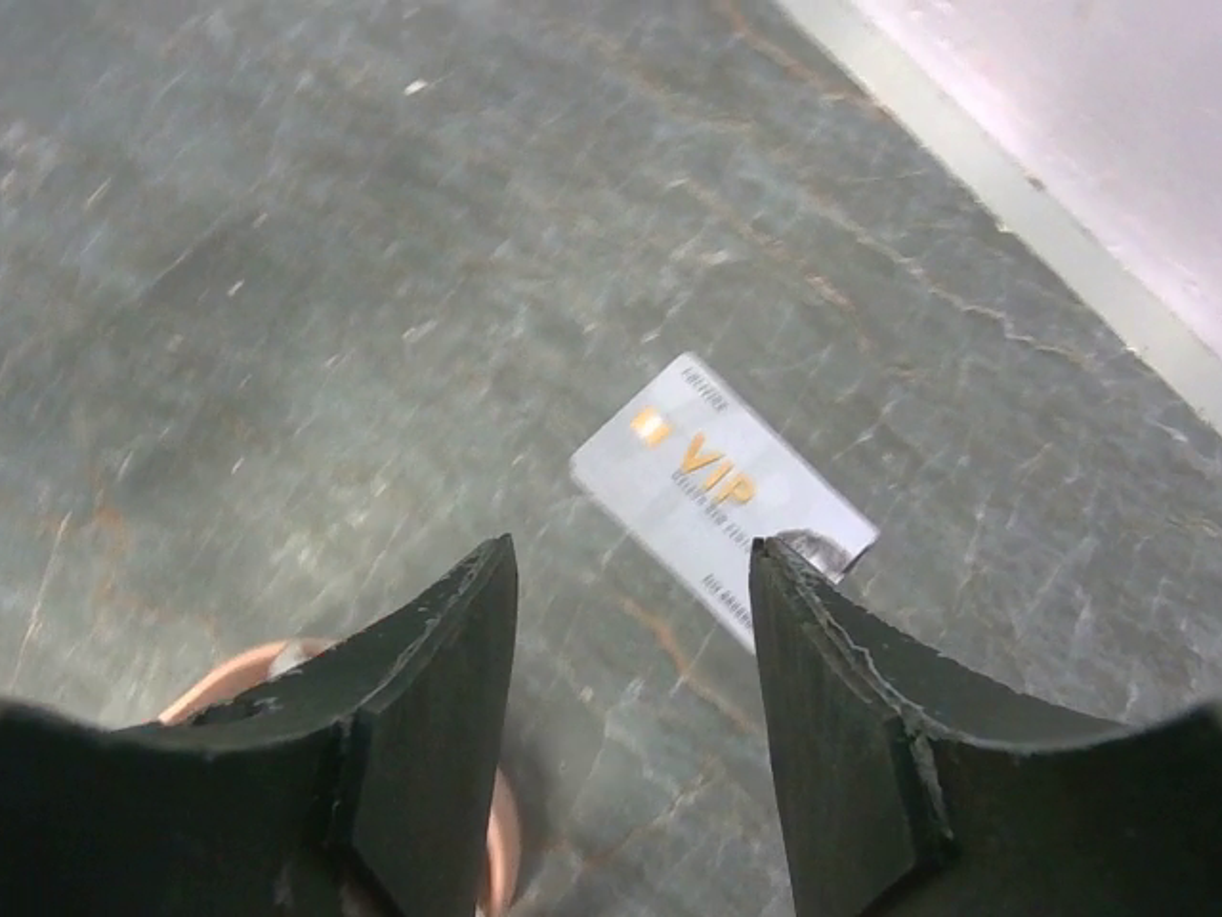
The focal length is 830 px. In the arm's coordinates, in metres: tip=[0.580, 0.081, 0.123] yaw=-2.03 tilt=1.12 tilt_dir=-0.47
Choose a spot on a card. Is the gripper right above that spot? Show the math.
Card: at (688, 467)
Going straight down, the gripper lands at: (630, 597)
Gap right in the picture ≈ 0.019 m
Gap up in the picture ≈ 0.042 m
Picture right, in the arm's axes = (cos(yaw), sin(yaw)) = (cos(-2.03), sin(-2.03)) = (-0.443, -0.896)
Picture up, in the arm's axes = (-sin(yaw), cos(yaw)) = (0.896, -0.443)
Move = gap right × picture right + gap up × picture up = 0.019 × (-0.443, -0.896) + 0.042 × (0.896, -0.443) = (0.029, -0.036) m
New position = tip + move = (0.580, 0.081) + (0.029, -0.036) = (0.609, 0.045) m
Length of the move = √(0.029² + (-0.036)²) = 0.046 m
Lined up (within 0.02 m)? 0.046 ≥ 0.02, so no
